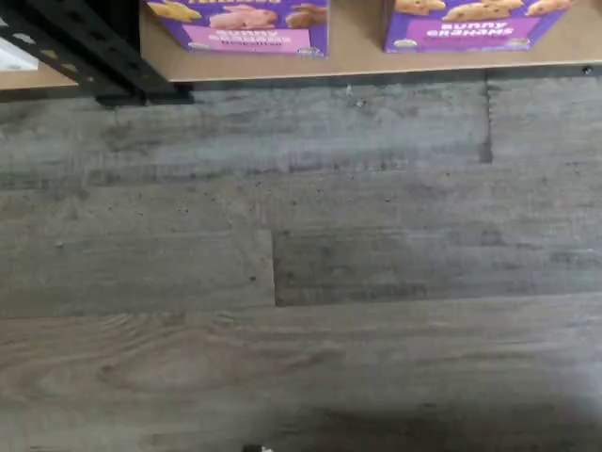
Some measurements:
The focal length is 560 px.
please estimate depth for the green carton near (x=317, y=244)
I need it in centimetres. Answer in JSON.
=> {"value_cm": null}
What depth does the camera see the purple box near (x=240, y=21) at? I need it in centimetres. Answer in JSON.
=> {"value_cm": 45.4}
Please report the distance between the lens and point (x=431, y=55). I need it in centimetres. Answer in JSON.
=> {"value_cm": 54.3}
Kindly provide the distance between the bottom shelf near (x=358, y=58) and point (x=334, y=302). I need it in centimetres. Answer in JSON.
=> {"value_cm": 25.4}
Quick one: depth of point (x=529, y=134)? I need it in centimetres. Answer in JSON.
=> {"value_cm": 60.8}
